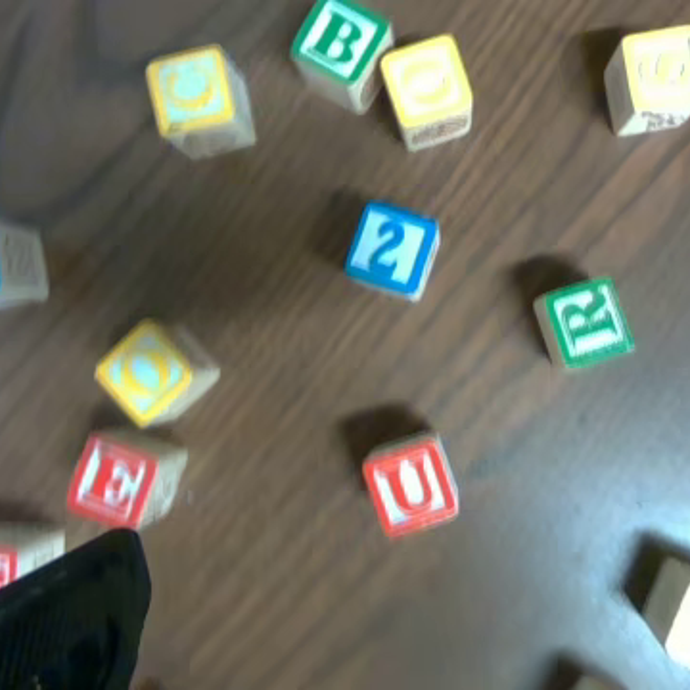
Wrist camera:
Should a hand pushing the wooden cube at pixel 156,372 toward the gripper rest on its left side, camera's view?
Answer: yes
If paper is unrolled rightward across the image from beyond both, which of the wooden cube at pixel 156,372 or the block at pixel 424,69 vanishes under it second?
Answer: the block
